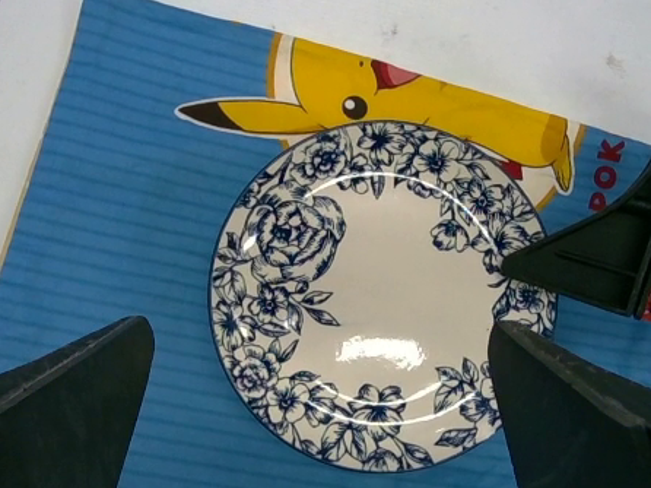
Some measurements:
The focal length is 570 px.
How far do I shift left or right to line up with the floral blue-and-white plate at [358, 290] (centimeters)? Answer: right by 1.6 centimeters
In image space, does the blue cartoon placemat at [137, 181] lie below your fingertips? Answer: no
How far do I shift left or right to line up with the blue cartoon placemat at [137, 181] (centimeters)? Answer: left by 13.7 centimeters
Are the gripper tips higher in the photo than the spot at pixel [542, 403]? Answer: yes
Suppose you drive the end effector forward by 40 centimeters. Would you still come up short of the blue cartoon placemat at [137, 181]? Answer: no
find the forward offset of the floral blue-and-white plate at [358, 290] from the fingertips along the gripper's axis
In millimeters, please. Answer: about 135 millimeters
